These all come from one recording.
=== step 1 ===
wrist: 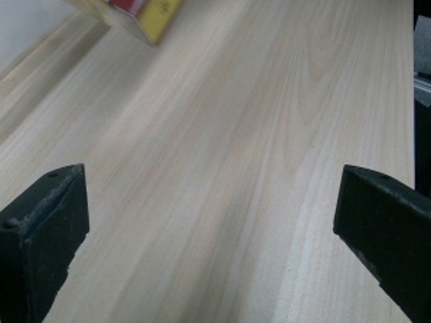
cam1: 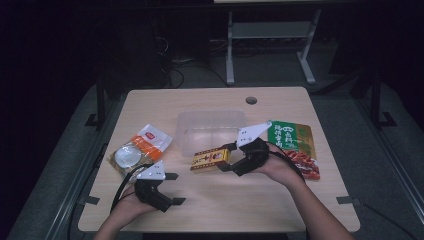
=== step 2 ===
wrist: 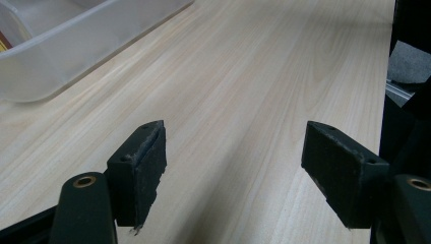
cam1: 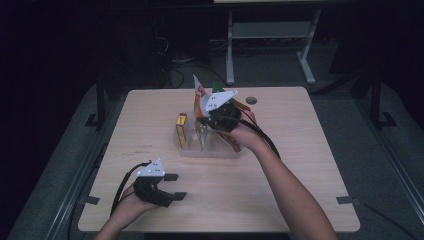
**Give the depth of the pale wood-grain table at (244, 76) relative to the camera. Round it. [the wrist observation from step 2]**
8 inches

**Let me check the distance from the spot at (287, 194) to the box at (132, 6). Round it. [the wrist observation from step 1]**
5 inches

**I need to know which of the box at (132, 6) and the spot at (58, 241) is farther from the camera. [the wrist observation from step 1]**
the box at (132, 6)

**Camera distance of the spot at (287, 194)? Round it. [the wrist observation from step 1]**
7 inches

